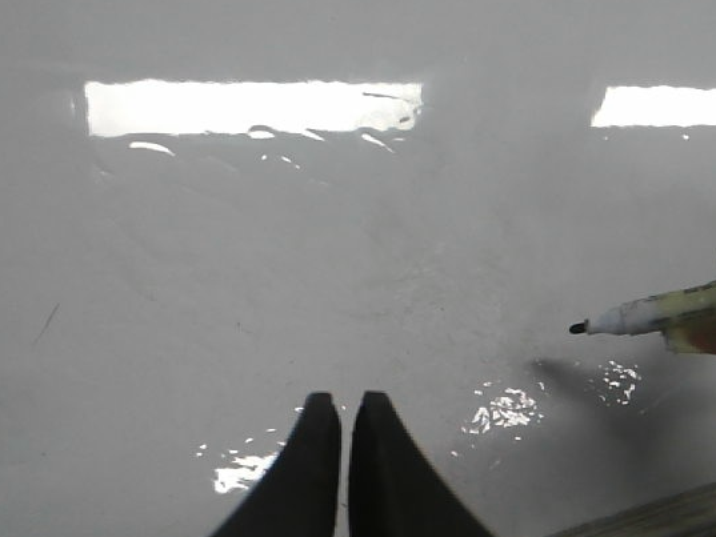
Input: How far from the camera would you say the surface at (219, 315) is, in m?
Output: 0.260
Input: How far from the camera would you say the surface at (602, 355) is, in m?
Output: 0.336
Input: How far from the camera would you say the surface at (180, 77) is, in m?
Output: 0.273
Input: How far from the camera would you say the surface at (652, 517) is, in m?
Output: 0.332
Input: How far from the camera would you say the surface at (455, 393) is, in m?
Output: 0.297
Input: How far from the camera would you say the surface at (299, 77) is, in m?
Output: 0.296
